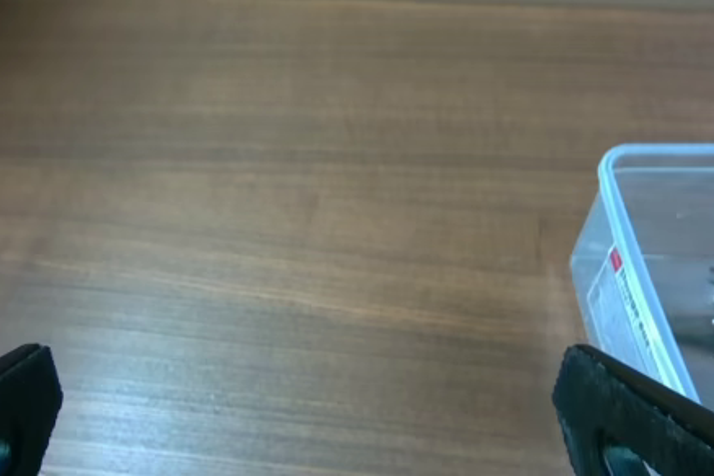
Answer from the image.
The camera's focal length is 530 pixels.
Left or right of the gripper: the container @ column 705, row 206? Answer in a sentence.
Compared with the jaws, the container @ column 705, row 206 is off to the right.
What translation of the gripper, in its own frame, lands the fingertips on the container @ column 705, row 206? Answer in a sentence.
It's 23.8cm to the right, 8.0cm down and 21.0cm forward in the gripper's frame.
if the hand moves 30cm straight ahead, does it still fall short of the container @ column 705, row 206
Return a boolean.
False
